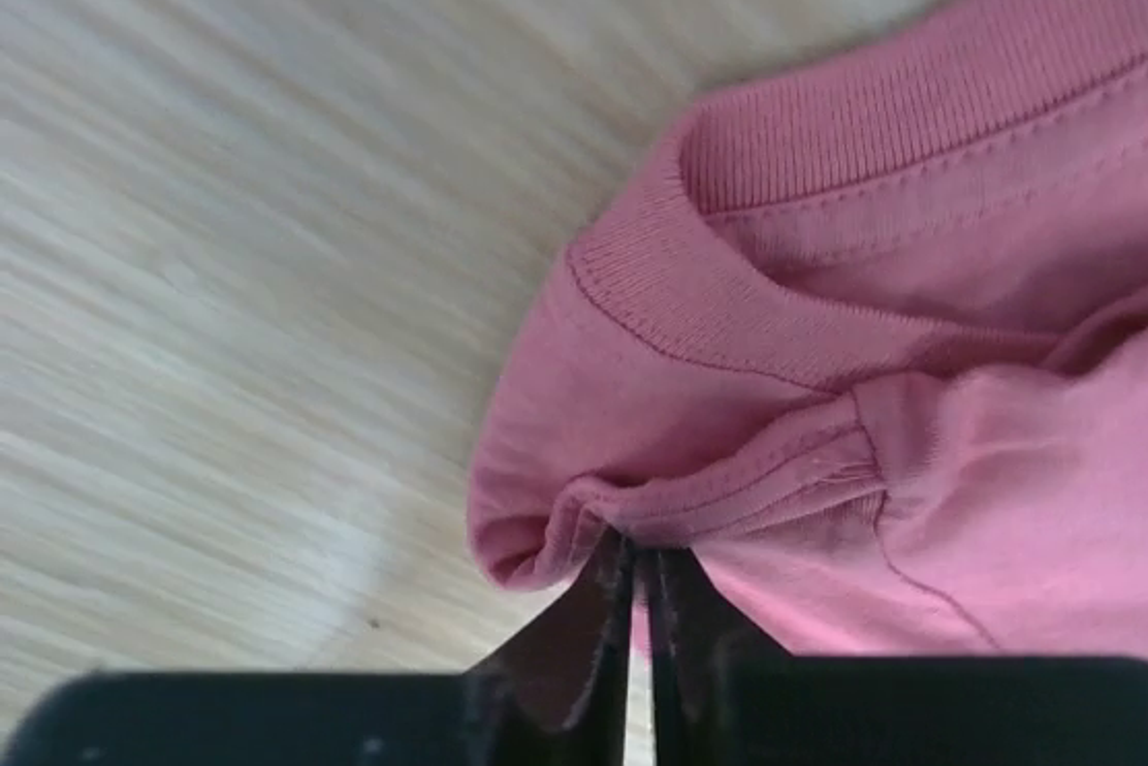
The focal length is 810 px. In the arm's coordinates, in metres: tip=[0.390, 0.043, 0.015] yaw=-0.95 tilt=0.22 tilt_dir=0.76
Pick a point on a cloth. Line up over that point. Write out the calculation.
Cloth: pixel (938, 329)
Going straight down, the gripper lands at: (645, 528)
Error right in the image ≈ 0.044 m
Error up in the image ≈ 0.046 m
Image right, in the arm's axes = (cos(yaw), sin(yaw)) = (cos(-0.95), sin(-0.95)) = (0.582, -0.813)
Image up, in the arm's axes = (-sin(yaw), cos(yaw)) = (0.813, 0.582)
Move = error right × image right + error up × image up = 0.044 × (0.582, -0.813) + 0.046 × (0.813, 0.582) = (0.063, -0.009) m
Goal = tip + move = (0.390, 0.043) + (0.063, -0.009) = (0.453, 0.034) m
Distance to move = √(0.063² + (-0.009)²) = 0.064 m
Lined up before moving (within 0.02 m)? 0.064 ≥ 0.02, so no
